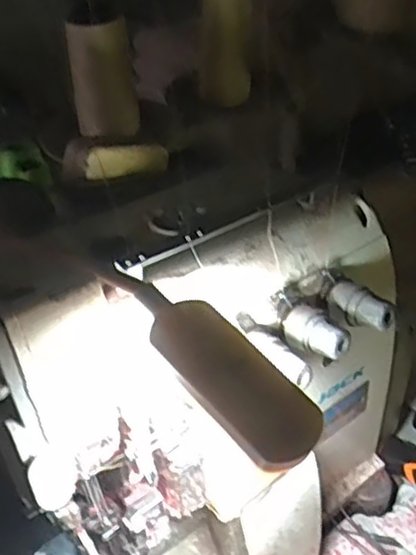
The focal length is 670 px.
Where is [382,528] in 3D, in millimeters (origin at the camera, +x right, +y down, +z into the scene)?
(121, 174, 448)

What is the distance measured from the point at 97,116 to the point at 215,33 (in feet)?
0.478

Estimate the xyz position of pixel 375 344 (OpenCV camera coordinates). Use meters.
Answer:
(0.106, 0.043, 0.417)

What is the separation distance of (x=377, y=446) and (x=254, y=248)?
231 mm

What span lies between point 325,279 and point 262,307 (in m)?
0.041

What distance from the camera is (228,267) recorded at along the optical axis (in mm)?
324

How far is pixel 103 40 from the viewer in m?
0.538

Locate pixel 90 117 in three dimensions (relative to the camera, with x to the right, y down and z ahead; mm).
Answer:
(-100, -136, 582)

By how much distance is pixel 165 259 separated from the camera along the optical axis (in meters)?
0.312

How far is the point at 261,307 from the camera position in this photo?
33.9 centimetres

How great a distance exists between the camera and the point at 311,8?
2.124 ft

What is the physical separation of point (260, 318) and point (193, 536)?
0.404ft

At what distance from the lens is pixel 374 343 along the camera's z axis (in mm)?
416

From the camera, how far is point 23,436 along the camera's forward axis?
26.6cm

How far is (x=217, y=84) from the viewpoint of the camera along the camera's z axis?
2.147 ft

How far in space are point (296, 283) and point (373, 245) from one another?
63mm

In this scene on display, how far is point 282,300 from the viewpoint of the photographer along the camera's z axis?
337 millimetres
